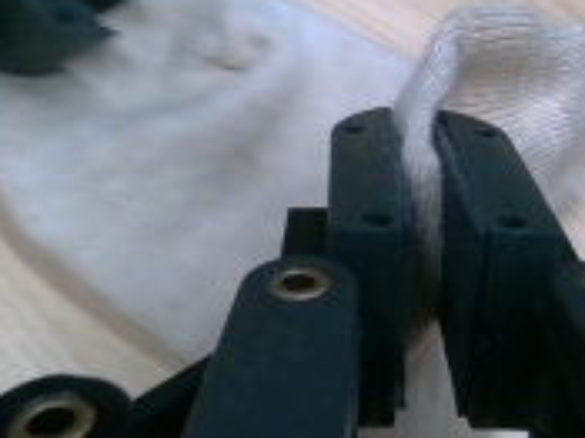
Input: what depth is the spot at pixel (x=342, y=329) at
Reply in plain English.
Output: Looks like 6.5 cm.
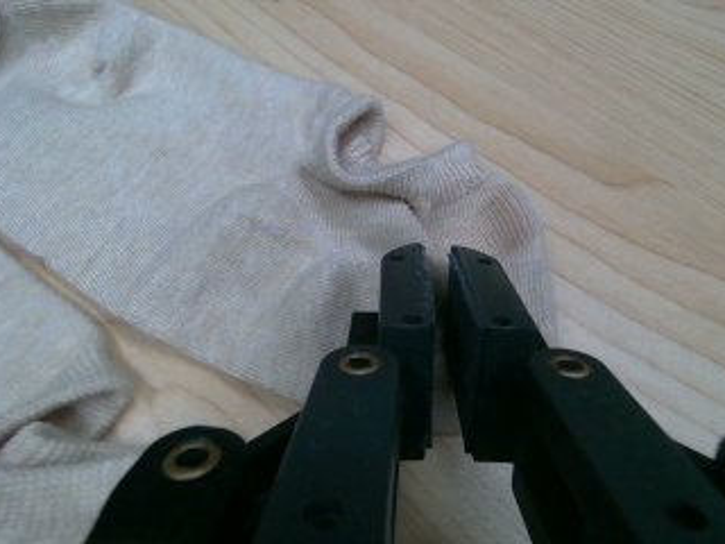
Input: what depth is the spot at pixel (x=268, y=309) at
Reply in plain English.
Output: Looks like 9.7 cm.
